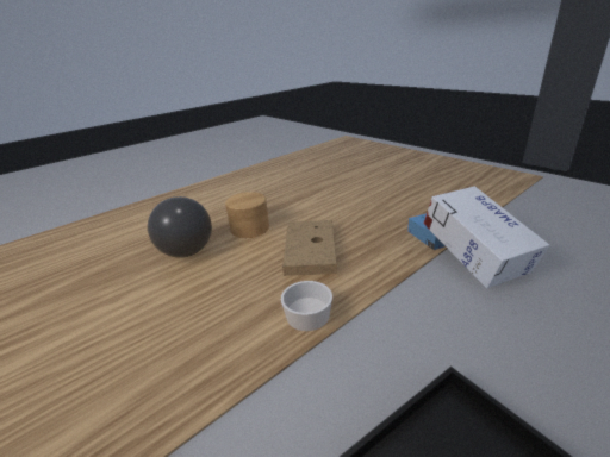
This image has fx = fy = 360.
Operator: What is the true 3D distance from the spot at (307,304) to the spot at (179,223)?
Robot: roughly 13.2 centimetres
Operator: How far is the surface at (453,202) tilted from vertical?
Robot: roughly 76°
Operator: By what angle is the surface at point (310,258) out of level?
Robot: roughly 1°
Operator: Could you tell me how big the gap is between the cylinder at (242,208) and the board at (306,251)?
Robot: roughly 2.2 centimetres
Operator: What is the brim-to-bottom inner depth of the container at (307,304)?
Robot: roughly 1.3 centimetres
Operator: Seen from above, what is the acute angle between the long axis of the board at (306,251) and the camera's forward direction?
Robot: roughly 3°
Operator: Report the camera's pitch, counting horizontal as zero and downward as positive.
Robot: roughly 29°
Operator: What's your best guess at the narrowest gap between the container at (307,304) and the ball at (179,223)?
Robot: roughly 10.4 centimetres
